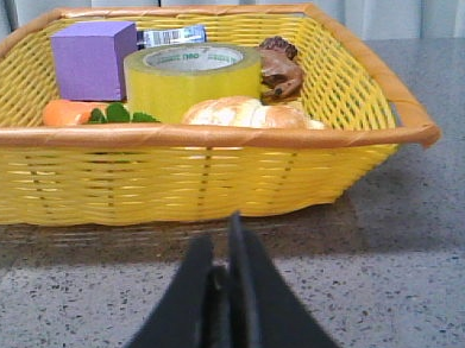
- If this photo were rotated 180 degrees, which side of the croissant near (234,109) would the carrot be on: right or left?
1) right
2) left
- 1) right
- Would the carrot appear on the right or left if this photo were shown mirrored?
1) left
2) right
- 2) right
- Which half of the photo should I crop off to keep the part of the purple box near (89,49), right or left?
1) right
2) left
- 1) right
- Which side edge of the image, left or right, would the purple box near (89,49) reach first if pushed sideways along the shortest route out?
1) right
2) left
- 2) left
